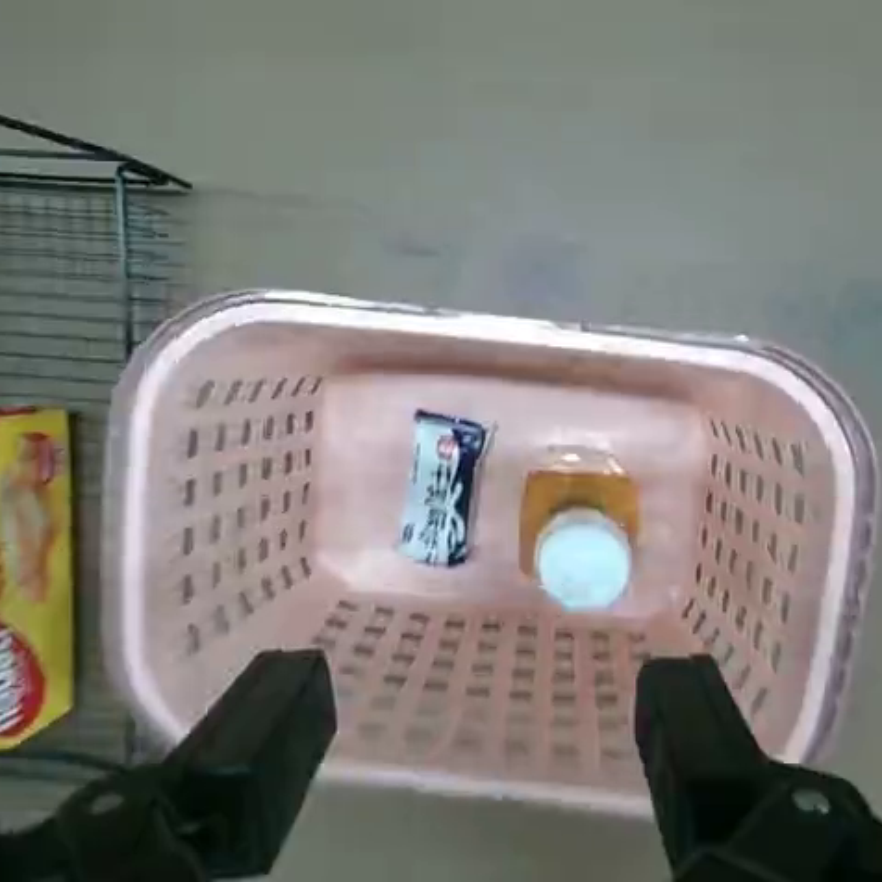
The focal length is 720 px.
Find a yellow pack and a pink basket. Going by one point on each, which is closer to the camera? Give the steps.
Yellow pack: pixel (2, 577), depth: about 40.5 cm
Pink basket: pixel (495, 338), depth: about 27.5 cm
Comparison: 27.5 < 40.5
Answer: pink basket
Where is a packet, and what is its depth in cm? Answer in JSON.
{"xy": [440, 490], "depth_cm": 42.5}
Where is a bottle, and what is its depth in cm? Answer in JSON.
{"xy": [584, 530], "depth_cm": 28.6}
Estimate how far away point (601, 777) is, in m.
0.307
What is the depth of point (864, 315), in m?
0.430
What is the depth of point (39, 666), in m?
0.433
